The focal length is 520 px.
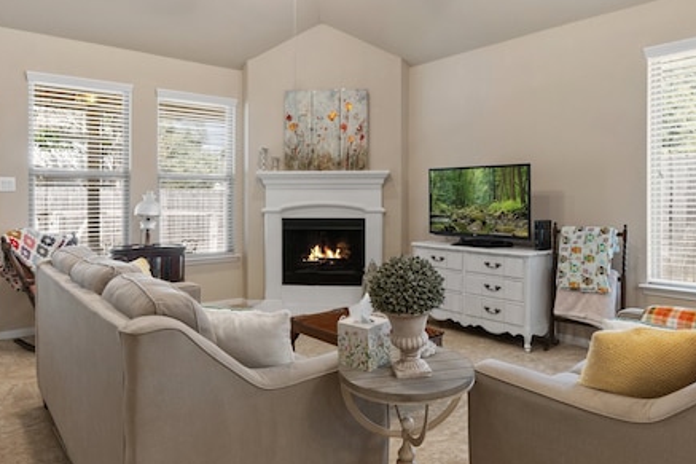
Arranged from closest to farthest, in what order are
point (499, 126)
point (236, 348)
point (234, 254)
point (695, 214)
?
point (236, 348)
point (695, 214)
point (499, 126)
point (234, 254)

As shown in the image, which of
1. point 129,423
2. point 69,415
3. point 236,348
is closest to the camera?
point 129,423

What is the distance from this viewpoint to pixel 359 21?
521 centimetres

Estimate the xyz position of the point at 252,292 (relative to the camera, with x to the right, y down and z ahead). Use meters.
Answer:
(-1.05, 0.66, 5.75)

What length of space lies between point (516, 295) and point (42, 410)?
337 centimetres

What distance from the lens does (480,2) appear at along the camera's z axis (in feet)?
14.3

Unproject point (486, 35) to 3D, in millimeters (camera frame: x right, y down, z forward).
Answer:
(1288, -1824, 4724)

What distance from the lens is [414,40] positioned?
5125 mm

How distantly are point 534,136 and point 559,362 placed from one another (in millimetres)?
1935

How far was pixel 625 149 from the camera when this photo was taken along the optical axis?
13.2ft

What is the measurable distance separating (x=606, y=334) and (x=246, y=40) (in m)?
4.76

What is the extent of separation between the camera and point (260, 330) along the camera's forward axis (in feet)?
5.94

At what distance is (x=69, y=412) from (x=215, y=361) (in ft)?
3.50

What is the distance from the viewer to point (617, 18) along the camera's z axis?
3981 mm

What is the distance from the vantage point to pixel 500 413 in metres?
1.74

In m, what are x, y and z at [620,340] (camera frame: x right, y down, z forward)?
(0.82, 0.32, 1.60)

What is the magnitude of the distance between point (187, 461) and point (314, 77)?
15.2ft

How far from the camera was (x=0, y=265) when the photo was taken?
4140 mm

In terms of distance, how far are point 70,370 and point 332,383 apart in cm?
114

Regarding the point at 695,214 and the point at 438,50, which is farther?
the point at 438,50

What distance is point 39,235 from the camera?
14.1ft

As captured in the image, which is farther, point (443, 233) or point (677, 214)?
point (443, 233)

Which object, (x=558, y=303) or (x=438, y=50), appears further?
(x=438, y=50)
